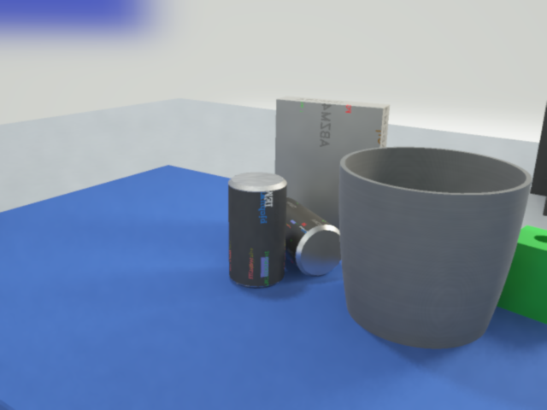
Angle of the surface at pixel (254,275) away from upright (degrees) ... 0°
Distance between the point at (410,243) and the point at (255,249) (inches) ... 7.5 inches
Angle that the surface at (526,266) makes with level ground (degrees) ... 90°
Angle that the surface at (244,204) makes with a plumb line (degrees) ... 0°
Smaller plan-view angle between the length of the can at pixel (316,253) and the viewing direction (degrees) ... 24°
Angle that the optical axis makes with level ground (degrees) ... 19°
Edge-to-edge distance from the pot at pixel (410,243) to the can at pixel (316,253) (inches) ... 1.1 inches
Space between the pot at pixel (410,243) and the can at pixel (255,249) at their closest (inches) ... 2.5 inches
